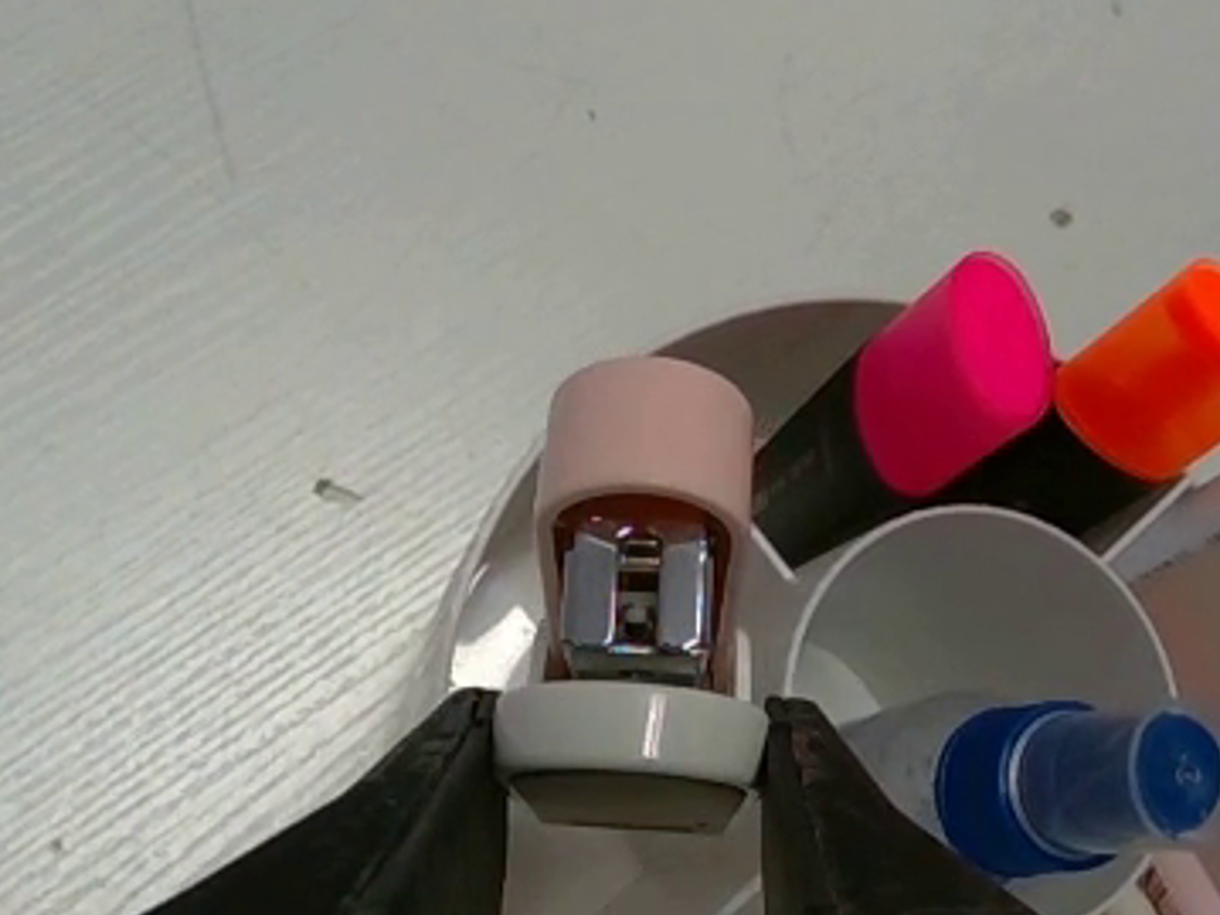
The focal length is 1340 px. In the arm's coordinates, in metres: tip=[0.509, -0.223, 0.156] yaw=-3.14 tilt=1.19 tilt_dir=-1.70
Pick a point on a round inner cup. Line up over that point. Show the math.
Round inner cup: pixel (970, 600)
Spot straight below the gripper: (636, 727)
Offset right in the picture ≈ 0.059 m
Offset up in the picture ≈ 0.027 m
Picture right, in the arm's axes = (cos(yaw), sin(yaw)) = (cos(-3.14), sin(-3.14)) = (-1.000, -0.002)
Picture up, in the arm's axes = (-sin(yaw), cos(yaw)) = (0.002, -1.000)
Move = offset right × picture right + offset up × picture up = 0.059 × (-1.000, -0.002) + 0.027 × (0.002, -1.000) = (-0.059, -0.027) m
Goal = tip + move = (0.509, -0.223) + (-0.059, -0.027) = (0.450, -0.250) m
Distance to move = √((-0.059)² + (-0.027)²) = 0.065 m
Lined up to begin with (within 0.02 m)? 0.065 ≥ 0.02, so no
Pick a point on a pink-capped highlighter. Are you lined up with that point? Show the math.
Pink-capped highlighter: pixel (949, 386)
Spot straight below the gripper: (636, 727)
Offset right in the picture ≈ 0.046 m
Offset up in the picture ≈ 0.051 m
Picture right, in the arm's axes = (cos(yaw), sin(yaw)) = (cos(-3.14), sin(-3.14)) = (-1.000, -0.002)
Picture up, in the arm's axes = (-sin(yaw), cos(yaw)) = (0.002, -1.000)
Move = offset right × picture right + offset up × picture up = 0.046 × (-1.000, -0.002) + 0.051 × (0.002, -1.000) = (-0.046, -0.051) m
Goal = tip + move = (0.509, -0.223) + (-0.046, -0.051) = (0.463, -0.274) m
Distance to move = √((-0.046)² + (-0.051)²) = 0.069 m
Lined up (within 0.02 m)? 0.069 ≥ 0.02, so no
